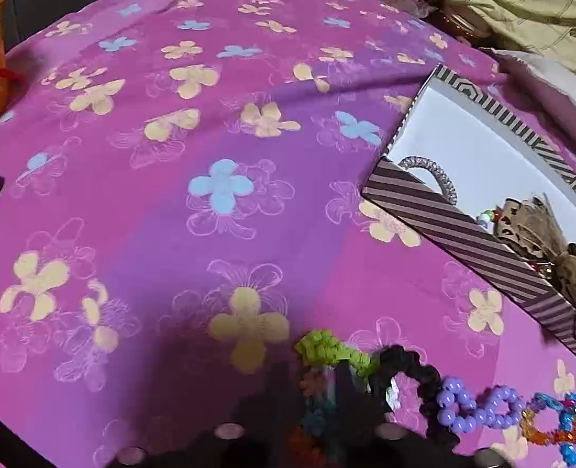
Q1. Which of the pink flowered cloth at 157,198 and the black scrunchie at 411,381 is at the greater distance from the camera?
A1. the pink flowered cloth

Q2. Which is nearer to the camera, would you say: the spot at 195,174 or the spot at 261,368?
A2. the spot at 261,368

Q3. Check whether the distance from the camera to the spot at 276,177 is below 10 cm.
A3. no

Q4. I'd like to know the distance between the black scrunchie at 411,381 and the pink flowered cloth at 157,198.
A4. 17.7 cm

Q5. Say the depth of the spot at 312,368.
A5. 14.3 cm

